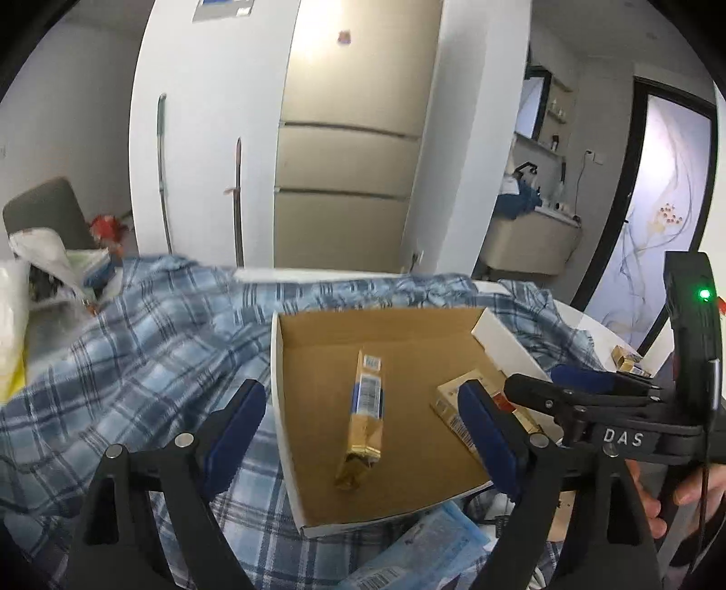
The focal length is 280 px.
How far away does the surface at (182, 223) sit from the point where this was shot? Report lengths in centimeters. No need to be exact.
130 centimeters
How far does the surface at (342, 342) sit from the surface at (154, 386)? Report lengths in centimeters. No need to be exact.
18 centimeters
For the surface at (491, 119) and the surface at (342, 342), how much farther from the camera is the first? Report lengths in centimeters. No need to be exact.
66 centimeters
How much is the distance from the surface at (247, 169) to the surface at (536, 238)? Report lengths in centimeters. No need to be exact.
162 centimeters
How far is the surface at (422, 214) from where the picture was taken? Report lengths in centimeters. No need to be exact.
147 centimeters
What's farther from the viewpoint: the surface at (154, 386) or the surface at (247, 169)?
the surface at (247, 169)
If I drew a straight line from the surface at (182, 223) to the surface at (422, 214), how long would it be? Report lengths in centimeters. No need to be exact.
137 centimeters
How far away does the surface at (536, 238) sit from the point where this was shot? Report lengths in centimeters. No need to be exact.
133 centimeters
